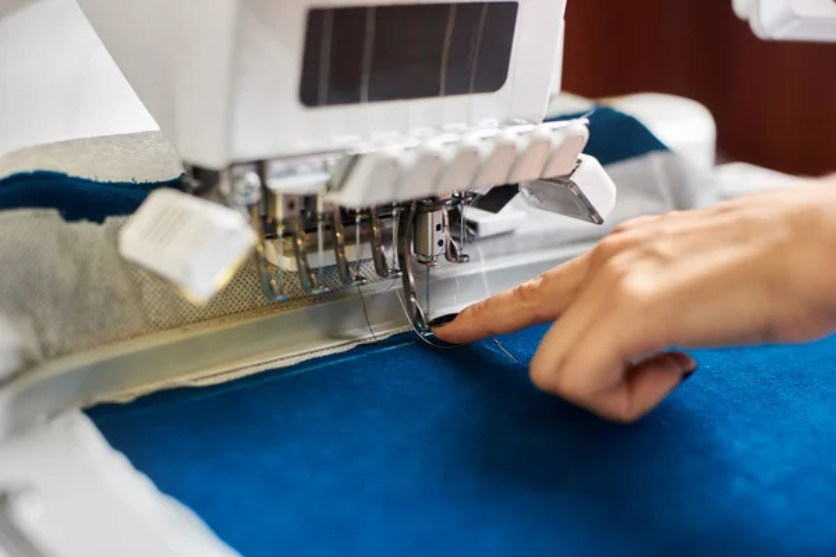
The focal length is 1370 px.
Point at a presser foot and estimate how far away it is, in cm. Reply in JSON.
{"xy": [410, 279], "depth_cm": 58.5}
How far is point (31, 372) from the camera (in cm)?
52.3
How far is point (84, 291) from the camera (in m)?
0.542
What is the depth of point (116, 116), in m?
0.649
